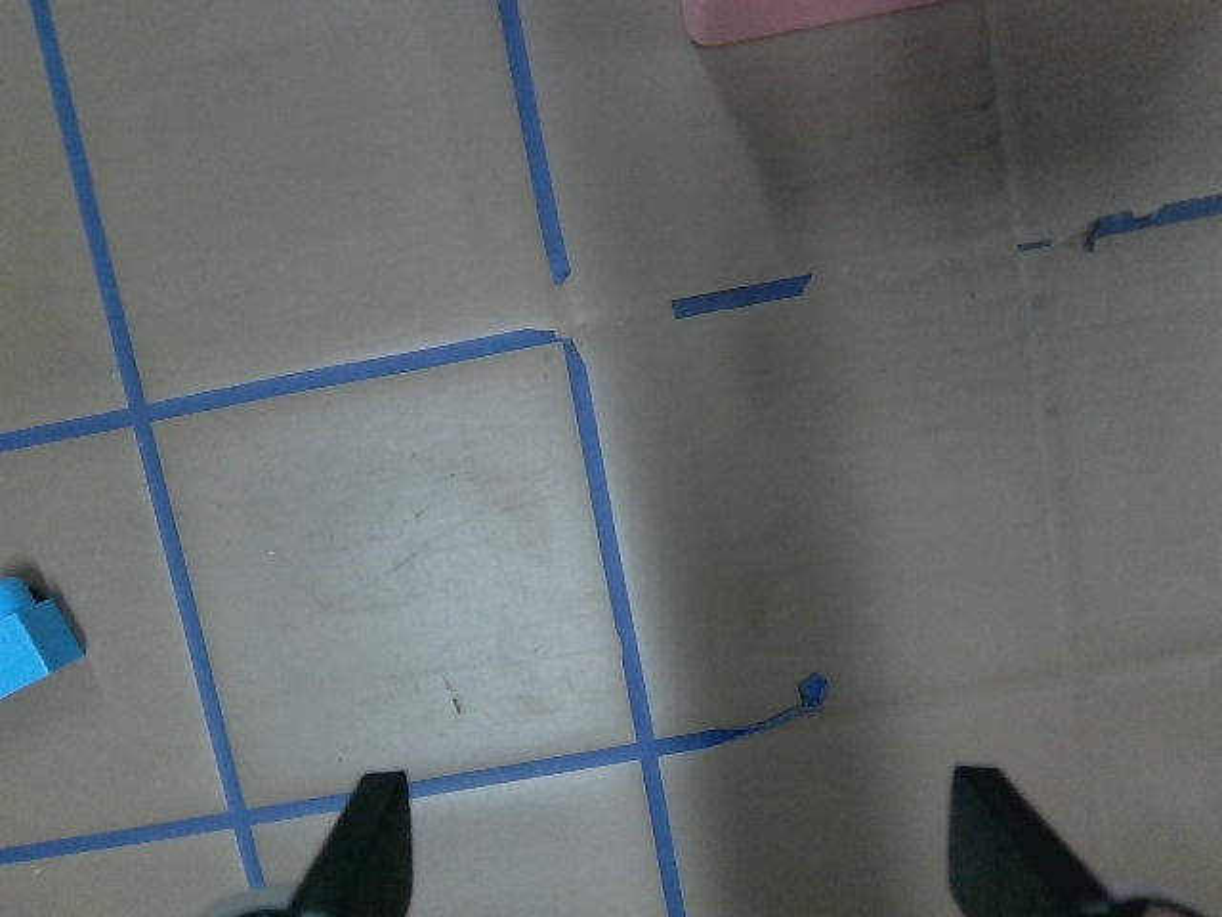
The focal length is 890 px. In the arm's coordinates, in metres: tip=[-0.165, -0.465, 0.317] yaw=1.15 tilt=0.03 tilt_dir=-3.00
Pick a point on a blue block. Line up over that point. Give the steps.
Blue block: at (41, 644)
Where the gripper would land: (653, 516)
Error right in the image ≈ -0.327 m
Error up in the image ≈ -0.062 m
Image right, in the arm's axes = (cos(yaw), sin(yaw)) = (cos(1.15), sin(1.15)) = (0.408, 0.913)
Image up, in the arm's axes = (-sin(yaw), cos(yaw)) = (-0.913, 0.408)
Move = error right × image right + error up × image up = -0.327 × (0.408, 0.913) + (-0.062) × (-0.913, 0.408) = (-0.077, -0.324) m
New position = tip + move = (-0.165, -0.465) + (-0.077, -0.324) = (-0.242, -0.789) m
Distance to move = √((-0.077)² + (-0.324)²) = 0.333 m
Lined up before the move (within 0.02 m)? 0.333 ≥ 0.02, so no
